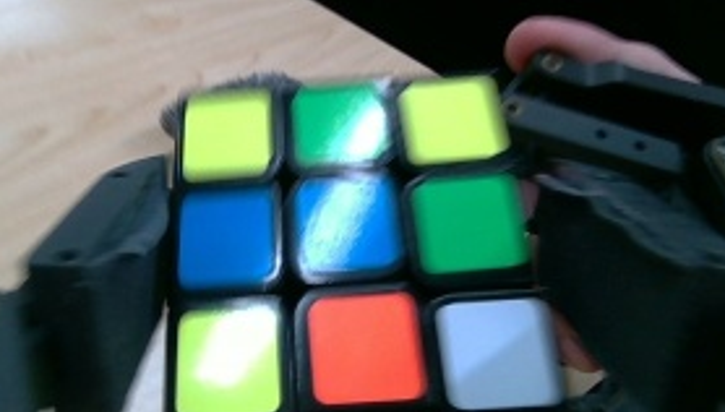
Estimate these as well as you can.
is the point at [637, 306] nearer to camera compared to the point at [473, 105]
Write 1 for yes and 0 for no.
1
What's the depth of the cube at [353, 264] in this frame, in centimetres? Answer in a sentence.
The range from the camera to the cube at [353, 264] is 8.7 cm.
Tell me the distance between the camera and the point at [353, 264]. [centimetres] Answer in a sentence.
The depth at the point at [353, 264] is 8.7 cm.
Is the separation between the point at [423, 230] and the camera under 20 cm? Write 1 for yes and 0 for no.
1
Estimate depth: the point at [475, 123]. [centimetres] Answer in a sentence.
Seen from the camera, the point at [475, 123] lies at a depth of 9.7 cm.
